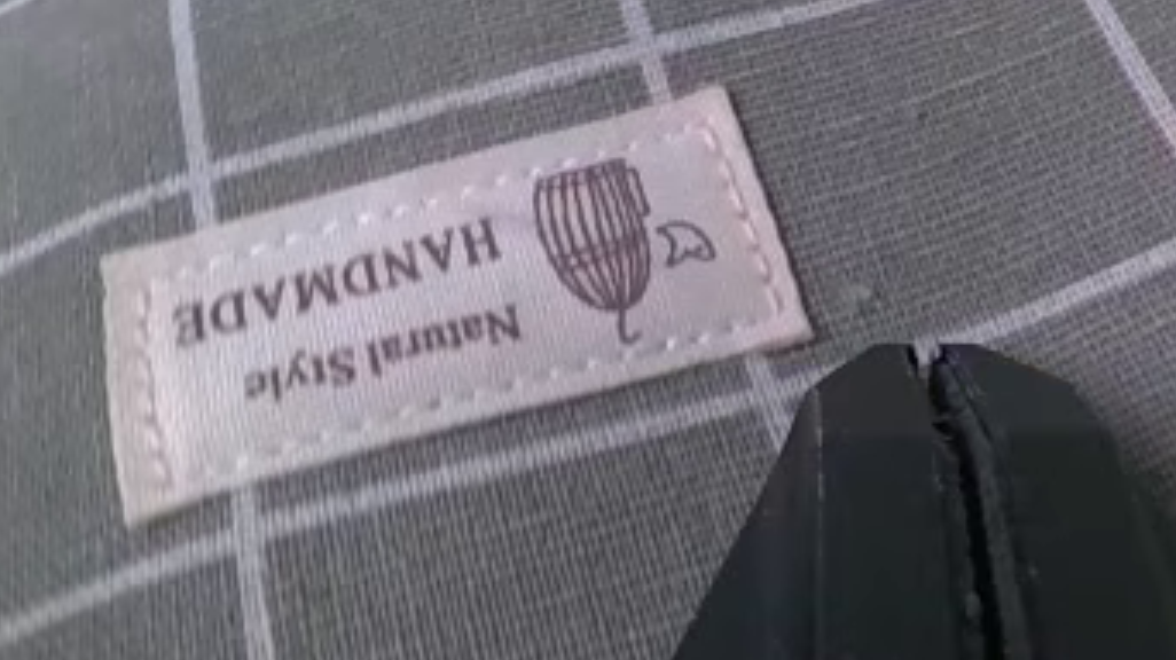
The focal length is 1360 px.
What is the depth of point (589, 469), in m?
0.101
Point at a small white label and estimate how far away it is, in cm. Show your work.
Pixel: (606, 256)
Edge pixels: (109, 390), (770, 212)
Apparent size = √((770 − 109)² + (390 − 212)²) = 685 px
Actual size ≈ 5.7 cm
Depth = focal length × actual size / apparent size = 1360 × 5.7 / 685 = 11.3 cm
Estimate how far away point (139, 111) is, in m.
0.128
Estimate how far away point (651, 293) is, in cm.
10.8
